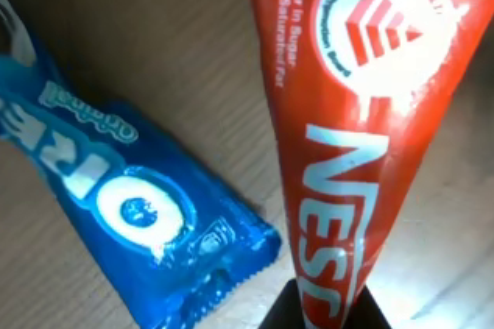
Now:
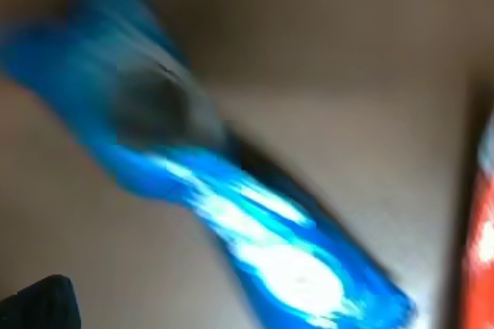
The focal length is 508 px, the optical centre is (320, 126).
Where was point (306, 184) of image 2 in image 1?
[150, 109]
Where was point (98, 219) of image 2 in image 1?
out of view
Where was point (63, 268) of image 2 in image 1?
out of view
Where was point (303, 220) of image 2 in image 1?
[131, 139]
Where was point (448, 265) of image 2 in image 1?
hidden
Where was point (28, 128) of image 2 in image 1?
out of view
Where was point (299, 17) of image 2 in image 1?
out of view
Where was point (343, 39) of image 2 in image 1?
out of view
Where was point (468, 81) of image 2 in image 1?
out of view
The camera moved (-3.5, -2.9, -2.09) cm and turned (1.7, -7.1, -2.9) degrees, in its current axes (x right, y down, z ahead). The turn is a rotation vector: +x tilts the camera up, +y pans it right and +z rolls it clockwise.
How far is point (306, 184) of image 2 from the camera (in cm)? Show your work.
Same point in image 1: (150, 109)
Lens distortion: small
With the camera's turn undone = (150, 109) rotated by (-1.7, 7.1, 2.9) degrees = (218, 118)
Shift in x = 218 − 306 = -88 px
Pixels from centre = 218 − 320 = -102 px
Depth = (focal length × move right − pixels from centre × move ahead) ÷ shift = (508 × (-3.5) − (-102) × (-2.09)) ÷ (-88) = (-1778 − 213.18) ÷ (-88) = -1991.18 ÷ (-88) = 22.6 cm
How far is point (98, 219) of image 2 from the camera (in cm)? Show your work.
Same point in image 1: out of view, so can't triangulate
Depth by eye ≈ 21.3 cm
